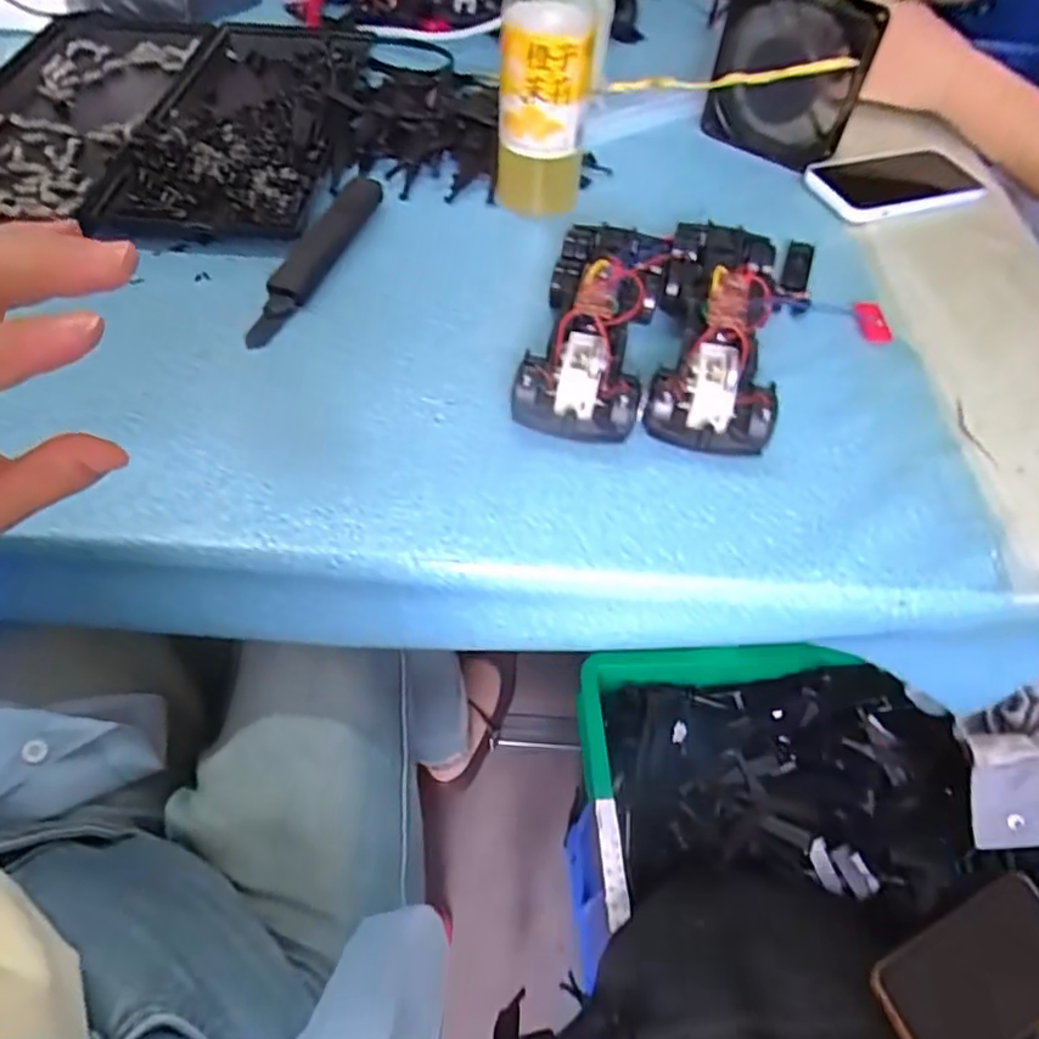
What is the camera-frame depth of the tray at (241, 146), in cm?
59.8
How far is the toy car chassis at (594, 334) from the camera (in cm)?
43.2
